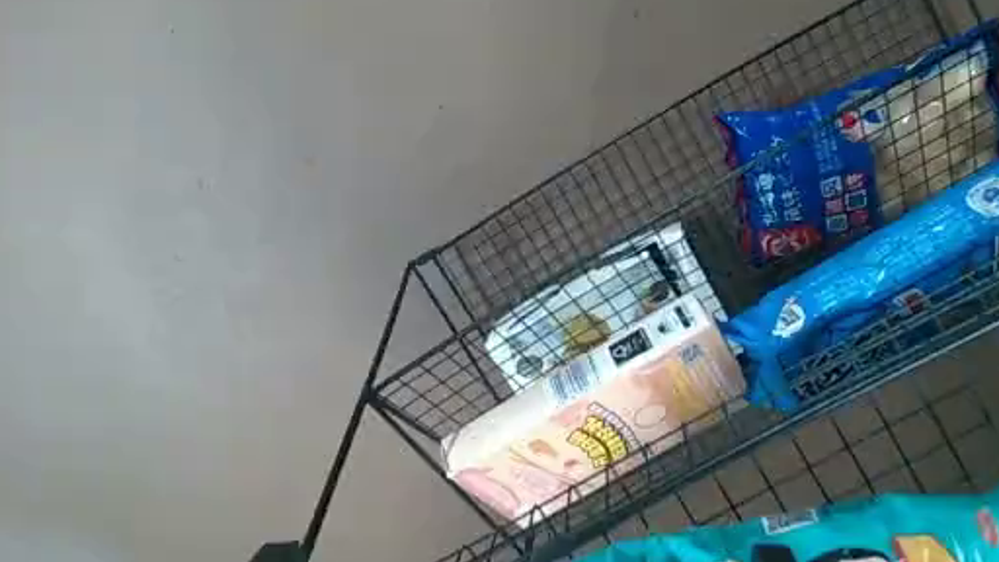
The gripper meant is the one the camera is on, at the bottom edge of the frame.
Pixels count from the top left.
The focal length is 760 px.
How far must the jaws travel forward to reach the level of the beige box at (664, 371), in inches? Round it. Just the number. 9
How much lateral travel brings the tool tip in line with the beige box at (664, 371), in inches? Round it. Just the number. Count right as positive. 2
